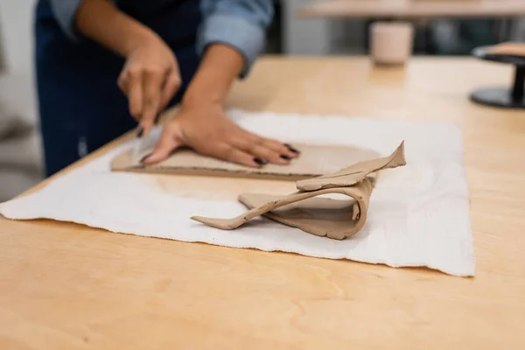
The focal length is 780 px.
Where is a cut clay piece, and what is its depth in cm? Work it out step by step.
Position in the image: (221, 168)
Edge pixels: (111, 168), (376, 155)
Apparent size = √((376 - 111)² + (168 - 155)²) = 265 px
Physical size ≈ 33.9 cm
Distance = focal length × physical size / apparent size = 780 × 33.9 / 265 = 99.8 cm
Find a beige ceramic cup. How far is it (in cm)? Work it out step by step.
Position in the image: (391, 42)
Edge pixels: (374, 62), (409, 23)
Apparent size = √((409 - 374)² + (62 - 23)²) = 52 px
Physical size ≈ 10.9 cm
Distance = focal length × physical size / apparent size = 780 × 10.9 / 52 = 163.5 cm
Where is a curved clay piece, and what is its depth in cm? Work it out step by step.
Position in the image: (318, 207)
Edge pixels: (192, 218), (405, 164)
Apparent size = √((405 - 192)² + (218 - 164)²) = 220 px
Physical size ≈ 23.6 cm
Distance = focal length × physical size / apparent size = 780 × 23.6 / 220 = 83.7 cm
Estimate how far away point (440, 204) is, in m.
0.884
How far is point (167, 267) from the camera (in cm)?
78.8
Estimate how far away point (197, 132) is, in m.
1.047
